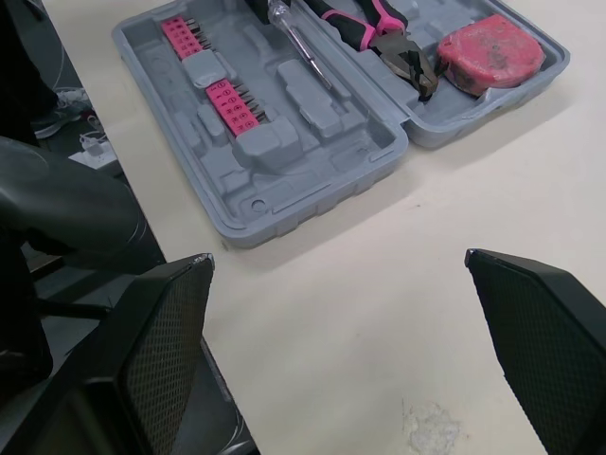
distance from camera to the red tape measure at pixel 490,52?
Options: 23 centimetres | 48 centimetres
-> 23 centimetres
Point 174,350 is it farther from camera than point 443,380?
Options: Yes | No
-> No
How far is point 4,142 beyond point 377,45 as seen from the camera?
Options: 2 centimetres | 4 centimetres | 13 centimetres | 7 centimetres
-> 7 centimetres
